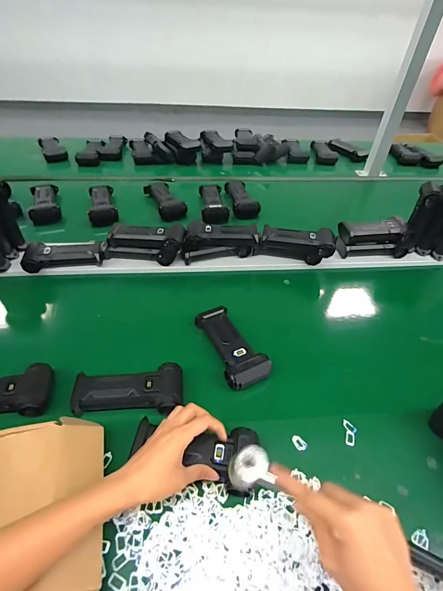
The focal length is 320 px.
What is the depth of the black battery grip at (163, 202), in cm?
91.1
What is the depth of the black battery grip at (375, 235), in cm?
75.1
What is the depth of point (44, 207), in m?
0.841
